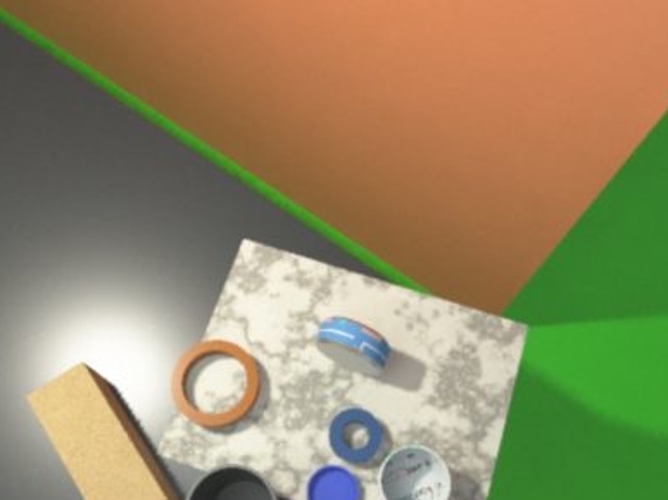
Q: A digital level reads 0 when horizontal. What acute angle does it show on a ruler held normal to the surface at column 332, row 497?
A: Approximately 90 deg
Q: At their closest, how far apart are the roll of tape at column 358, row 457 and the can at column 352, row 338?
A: Approximately 41 mm
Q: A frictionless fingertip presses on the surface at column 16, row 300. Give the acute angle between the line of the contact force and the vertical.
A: Approximately 0 deg
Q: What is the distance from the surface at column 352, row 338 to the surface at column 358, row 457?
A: Approximately 137 mm
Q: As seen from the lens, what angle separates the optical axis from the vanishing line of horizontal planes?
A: Approximately 66 deg
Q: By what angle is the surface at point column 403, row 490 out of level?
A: Approximately 0 deg
